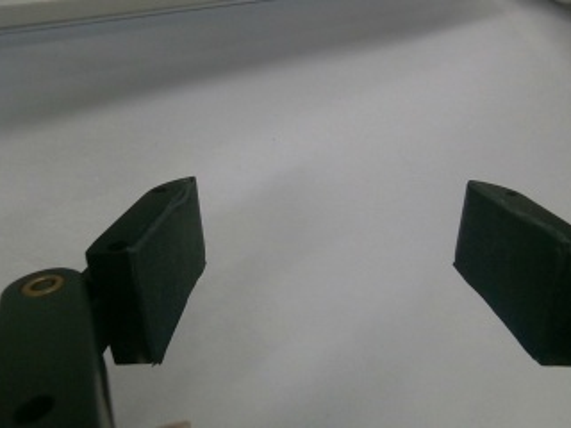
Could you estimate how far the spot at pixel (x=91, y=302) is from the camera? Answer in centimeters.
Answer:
Roughly 7.2 centimeters from the viewpoint.
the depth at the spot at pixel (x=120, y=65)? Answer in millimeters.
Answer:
It's roughly 171 millimeters from the lens.
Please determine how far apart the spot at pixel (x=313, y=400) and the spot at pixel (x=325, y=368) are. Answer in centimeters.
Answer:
Around 1.2 centimeters.
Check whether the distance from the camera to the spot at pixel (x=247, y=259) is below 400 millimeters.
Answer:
yes
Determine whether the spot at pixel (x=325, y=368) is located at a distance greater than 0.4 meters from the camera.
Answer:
no
